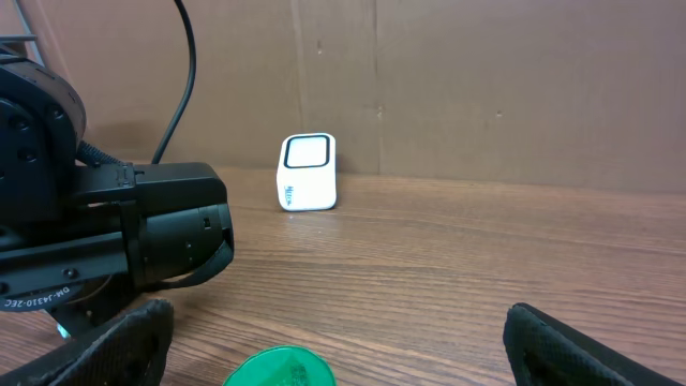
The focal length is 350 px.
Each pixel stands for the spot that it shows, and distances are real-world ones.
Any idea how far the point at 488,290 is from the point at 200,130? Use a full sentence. The estimated distance from the point at 200,130 to the point at 488,290 is 649 millimetres.
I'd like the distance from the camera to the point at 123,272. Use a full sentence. The distance between the lens and the point at 123,272 is 204 millimetres.
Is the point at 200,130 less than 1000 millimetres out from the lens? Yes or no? yes
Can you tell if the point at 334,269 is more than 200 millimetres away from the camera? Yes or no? yes
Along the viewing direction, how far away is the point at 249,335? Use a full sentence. The depth of the point at 249,335 is 327 millimetres.
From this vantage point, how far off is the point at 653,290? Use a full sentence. As far as I can tell, the point at 653,290 is 341 millimetres from the camera.
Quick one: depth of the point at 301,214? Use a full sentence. Measured from the camera, the point at 301,214 is 533 millimetres away.
